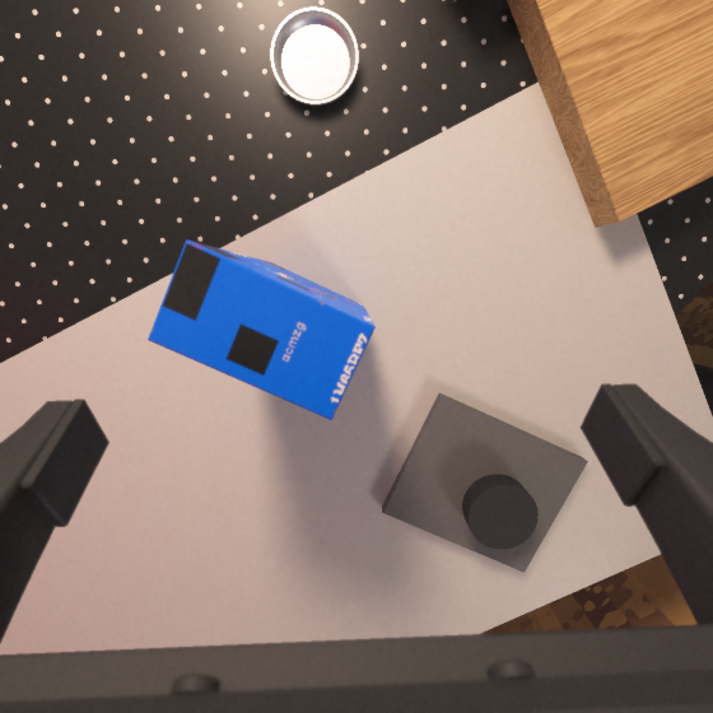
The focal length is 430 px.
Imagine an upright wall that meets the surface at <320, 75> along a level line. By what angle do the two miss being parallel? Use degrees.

90°.

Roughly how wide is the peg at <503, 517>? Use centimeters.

5 centimetres.

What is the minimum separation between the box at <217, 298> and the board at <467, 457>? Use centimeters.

7 centimetres.

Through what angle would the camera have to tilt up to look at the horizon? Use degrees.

80°.

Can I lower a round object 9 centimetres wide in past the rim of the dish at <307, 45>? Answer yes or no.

No.

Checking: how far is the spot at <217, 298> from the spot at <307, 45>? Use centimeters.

20 centimetres.

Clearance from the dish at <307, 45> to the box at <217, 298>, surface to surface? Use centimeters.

9 centimetres.

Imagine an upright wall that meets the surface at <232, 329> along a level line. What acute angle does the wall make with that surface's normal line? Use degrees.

0°.

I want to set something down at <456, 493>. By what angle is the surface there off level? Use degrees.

1°.

